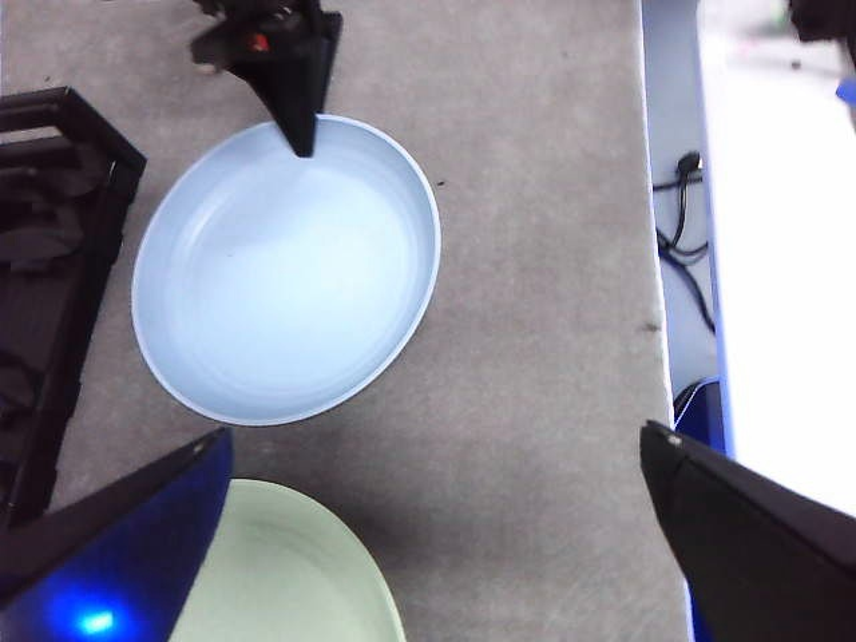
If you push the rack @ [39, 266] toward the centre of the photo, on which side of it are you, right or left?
left
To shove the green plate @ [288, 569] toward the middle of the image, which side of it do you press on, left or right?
left
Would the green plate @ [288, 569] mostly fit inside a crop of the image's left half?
yes
